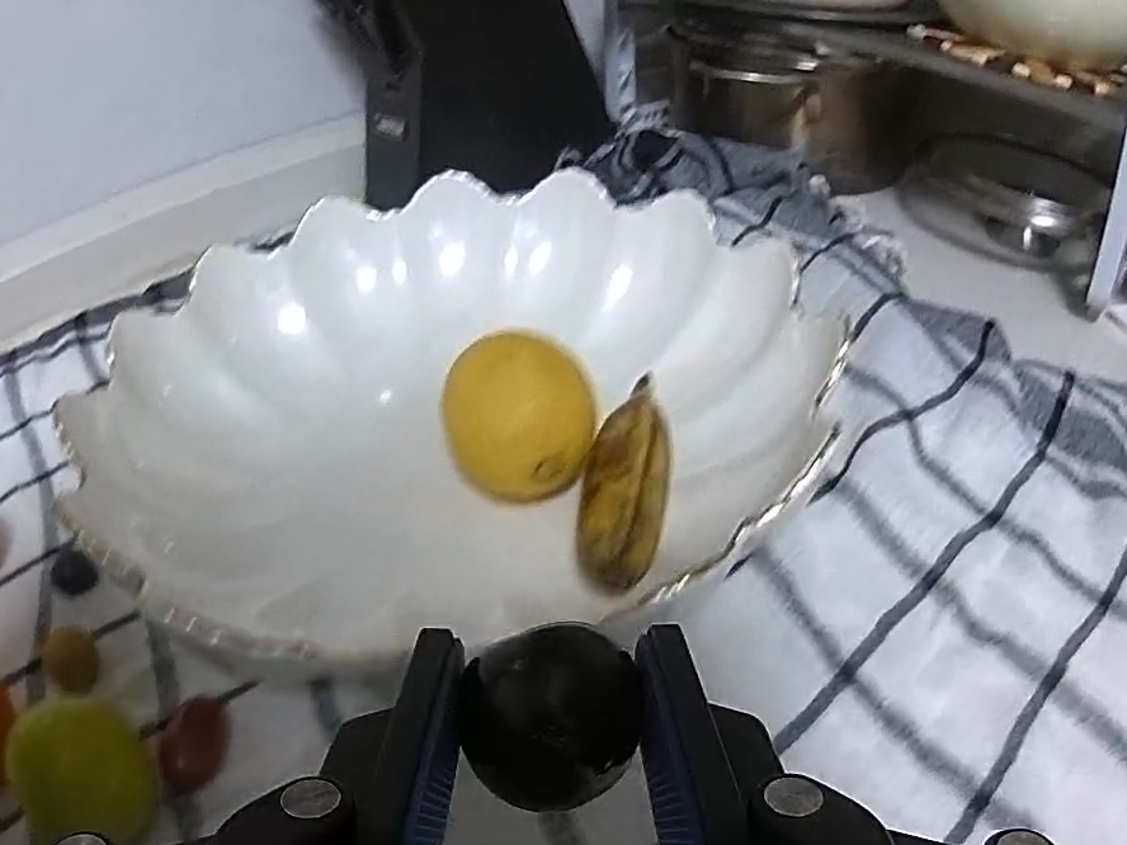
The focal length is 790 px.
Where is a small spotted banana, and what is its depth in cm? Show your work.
Location: (625, 504)
Edge pixels: (581, 479), (669, 490)
Apparent size = √((669 - 581)² + (490 - 479)²) = 89 px
Physical size ≈ 2.9 cm
Distance = focal length × physical size / apparent size = 790 × 2.9 / 89 = 25.7 cm
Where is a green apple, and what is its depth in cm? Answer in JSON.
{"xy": [80, 772], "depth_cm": 17.2}
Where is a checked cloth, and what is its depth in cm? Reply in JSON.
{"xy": [1045, 585], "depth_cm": 24.1}
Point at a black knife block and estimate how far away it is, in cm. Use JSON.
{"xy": [466, 41], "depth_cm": 42.7}
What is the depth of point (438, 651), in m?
0.108
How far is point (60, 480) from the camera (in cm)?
32.7
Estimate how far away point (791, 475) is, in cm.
21.5
